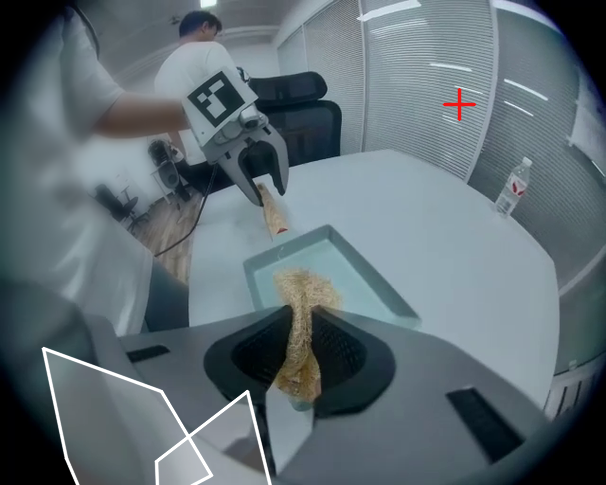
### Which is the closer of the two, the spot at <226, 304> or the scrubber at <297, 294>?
The scrubber at <297, 294>.

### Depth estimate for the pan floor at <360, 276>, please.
180 mm.

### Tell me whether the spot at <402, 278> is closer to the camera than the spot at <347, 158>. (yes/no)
Yes.

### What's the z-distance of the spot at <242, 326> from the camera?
65 mm.

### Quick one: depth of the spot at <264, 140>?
183 mm.

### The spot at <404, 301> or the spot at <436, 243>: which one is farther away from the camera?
The spot at <436, 243>.

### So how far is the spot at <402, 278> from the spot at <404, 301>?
52 mm.

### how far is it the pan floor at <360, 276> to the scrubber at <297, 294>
106 mm.

